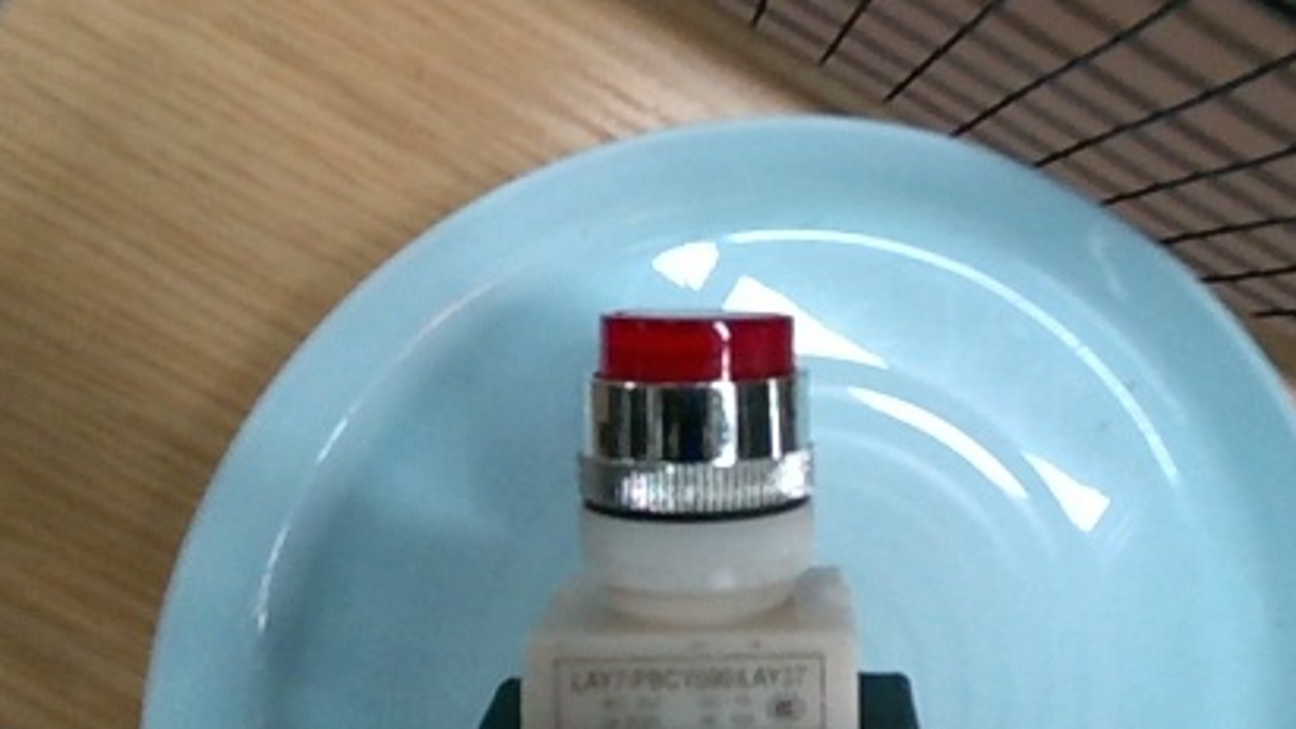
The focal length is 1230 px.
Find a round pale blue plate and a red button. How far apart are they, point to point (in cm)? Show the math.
Round pale blue plate: at (1083, 531), depth ~ 20.8 cm
Red button: at (641, 348), depth ~ 14.2 cm
Offset in the image plane ~ 7.6 cm
Depth offset = 20.8 - 14.2 = 6.6 cm
Straight-line distance = sqrt(offset in the image plane**2 + depth offset**2) = sqrt(7.6**2 + 6.6**2) = 10.1 cm
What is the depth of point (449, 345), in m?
0.184
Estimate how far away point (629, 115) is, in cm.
20.1
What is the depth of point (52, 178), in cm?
18.7
